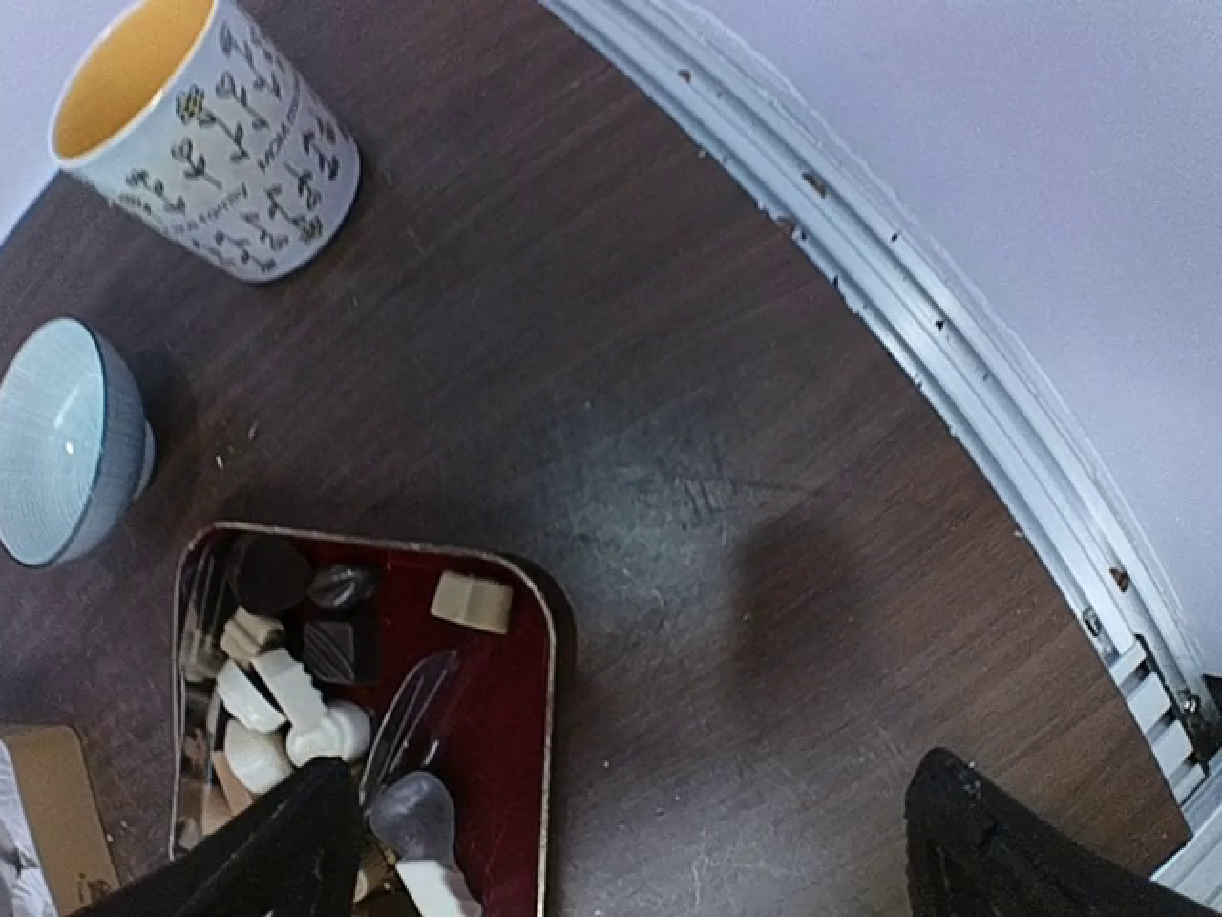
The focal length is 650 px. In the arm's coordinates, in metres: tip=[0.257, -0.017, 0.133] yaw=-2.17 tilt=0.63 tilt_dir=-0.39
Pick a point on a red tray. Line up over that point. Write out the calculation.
Red tray: at (489, 725)
Spot straight below the gripper: (683, 683)
Error right in the picture ≈ -0.068 m
Error up in the picture ≈ -0.016 m
Picture right, in the arm's axes = (cos(yaw), sin(yaw)) = (cos(-2.17), sin(-2.17)) = (-0.564, -0.826)
Picture up, in the arm's axes = (-sin(yaw), cos(yaw)) = (0.826, -0.564)
Move = error right × picture right + error up × picture up = -0.068 × (-0.564, -0.826) + (-0.016) × (0.826, -0.564) = (0.025, 0.065) m
New position = tip + move = (0.257, -0.017) + (0.025, 0.065) = (0.282, 0.048) m
Length of the move = √(0.025² + 0.065²) = 0.070 m
Lined up to begin with (within 0.02 m)? 0.070 ≥ 0.02, so no
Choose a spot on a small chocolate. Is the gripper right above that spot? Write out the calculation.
Small chocolate: at (270, 574)
Spot straight below the gripper: (683, 683)
Error right in the picture ≈ -0.150 m
Error up in the picture ≈ 0.035 m
Picture right, in the arm's axes = (cos(yaw), sin(yaw)) = (cos(-2.17), sin(-2.17)) = (-0.564, -0.826)
Picture up, in the arm's axes = (-sin(yaw), cos(yaw)) = (0.826, -0.564)
Move = error right × picture right + error up × picture up = -0.150 × (-0.564, -0.826) + 0.035 × (0.826, -0.564) = (0.114, 0.104) m
New position = tip + move = (0.257, -0.017) + (0.114, 0.104) = (0.371, 0.087) m
Length of the move = √(0.114² + 0.104²) = 0.154 m
Lined up (within 0.02 m)? 0.154 ≥ 0.02, so no
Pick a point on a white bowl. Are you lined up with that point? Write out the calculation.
White bowl: at (79, 449)
Spot straight below the gripper: (683, 683)
Error right in the picture ≈ -0.289 m
Error up in the picture ≈ 0.090 m
Picture right, in the arm's axes = (cos(yaw), sin(yaw)) = (cos(-2.17), sin(-2.17)) = (-0.564, -0.826)
Picture up, in the arm's axes = (-sin(yaw), cos(yaw)) = (0.826, -0.564)
Move = error right × picture right + error up × picture up = -0.289 × (-0.564, -0.826) + 0.090 × (0.826, -0.564) = (0.237, 0.188) m
New position = tip + move = (0.257, -0.017) + (0.237, 0.188) = (0.494, 0.171) m
Length of the move = √(0.237² + 0.188²) = 0.303 m
Lined up (within 0.02 m)? 0.303 ≥ 0.02, so no
